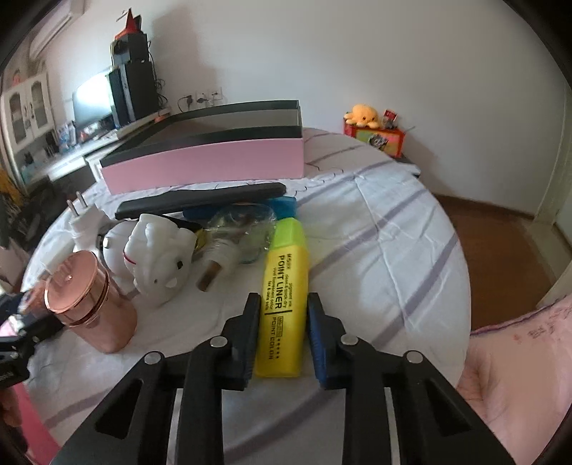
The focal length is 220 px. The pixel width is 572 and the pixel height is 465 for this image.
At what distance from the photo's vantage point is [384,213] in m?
0.18

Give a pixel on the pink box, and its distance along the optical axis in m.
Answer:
(204, 168), 0.226 m

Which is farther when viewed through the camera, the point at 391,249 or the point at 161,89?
the point at 161,89

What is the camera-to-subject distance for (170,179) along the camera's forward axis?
235 millimetres

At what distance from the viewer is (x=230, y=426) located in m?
0.07

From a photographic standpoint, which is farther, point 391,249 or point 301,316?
point 391,249

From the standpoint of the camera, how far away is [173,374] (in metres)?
0.06

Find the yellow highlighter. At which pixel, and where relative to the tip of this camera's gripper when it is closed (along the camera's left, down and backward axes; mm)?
(284, 303), offset (0, -8, 23)

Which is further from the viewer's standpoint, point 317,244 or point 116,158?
point 116,158

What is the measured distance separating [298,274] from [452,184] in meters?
1.86

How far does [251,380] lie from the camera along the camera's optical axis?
8.9 cm

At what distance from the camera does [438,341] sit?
0.09 m

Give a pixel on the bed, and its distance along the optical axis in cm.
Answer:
(375, 250), 14.5 cm

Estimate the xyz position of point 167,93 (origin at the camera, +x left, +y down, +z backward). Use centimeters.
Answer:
(72.6, -96.7, -102.5)

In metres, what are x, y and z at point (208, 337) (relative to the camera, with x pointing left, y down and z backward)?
(0.039, 0.050, -0.108)

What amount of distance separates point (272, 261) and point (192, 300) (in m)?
0.06

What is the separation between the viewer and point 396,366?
2.56 inches

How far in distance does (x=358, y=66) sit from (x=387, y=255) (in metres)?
1.31

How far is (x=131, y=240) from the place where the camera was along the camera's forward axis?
0.10 m

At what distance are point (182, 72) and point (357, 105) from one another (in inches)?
41.48
